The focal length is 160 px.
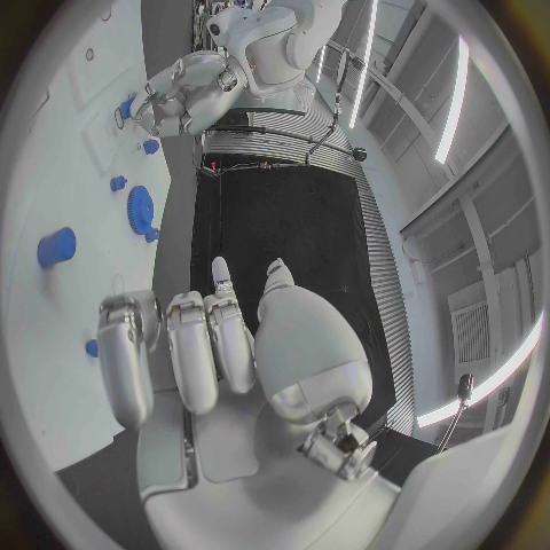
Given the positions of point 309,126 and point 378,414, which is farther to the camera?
point 309,126

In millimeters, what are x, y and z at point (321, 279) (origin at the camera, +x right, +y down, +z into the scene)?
(354, 22, 1028)

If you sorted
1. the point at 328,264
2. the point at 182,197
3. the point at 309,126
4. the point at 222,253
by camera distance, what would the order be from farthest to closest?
1. the point at 309,126
2. the point at 328,264
3. the point at 222,253
4. the point at 182,197

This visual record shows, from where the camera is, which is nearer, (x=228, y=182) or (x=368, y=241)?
(x=228, y=182)

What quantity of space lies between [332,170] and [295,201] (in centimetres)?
62.9

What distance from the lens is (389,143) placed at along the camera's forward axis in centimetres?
196.4

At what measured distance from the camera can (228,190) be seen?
37.04 inches

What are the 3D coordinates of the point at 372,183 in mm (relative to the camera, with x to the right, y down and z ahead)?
(1328, -941, 1599)

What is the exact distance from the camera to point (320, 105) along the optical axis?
1.880 meters

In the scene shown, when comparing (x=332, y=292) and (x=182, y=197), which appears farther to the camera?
(x=332, y=292)

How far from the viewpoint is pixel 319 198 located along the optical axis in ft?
3.805

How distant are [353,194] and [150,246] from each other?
5.399 ft

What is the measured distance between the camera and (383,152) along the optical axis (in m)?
2.026

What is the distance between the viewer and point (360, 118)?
2228 millimetres

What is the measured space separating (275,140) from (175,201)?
3.794 feet

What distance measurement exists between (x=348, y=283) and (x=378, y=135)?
2886 millimetres

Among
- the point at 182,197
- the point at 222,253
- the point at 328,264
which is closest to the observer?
the point at 182,197

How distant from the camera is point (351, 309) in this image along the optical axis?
1057 mm

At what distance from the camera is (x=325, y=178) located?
1.244 meters

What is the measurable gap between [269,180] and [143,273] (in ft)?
3.366

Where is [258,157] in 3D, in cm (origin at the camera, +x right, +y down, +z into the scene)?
(-8.6, -70.4, 102.9)

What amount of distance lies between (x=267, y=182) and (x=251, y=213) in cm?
25.1

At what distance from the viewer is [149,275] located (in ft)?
0.733
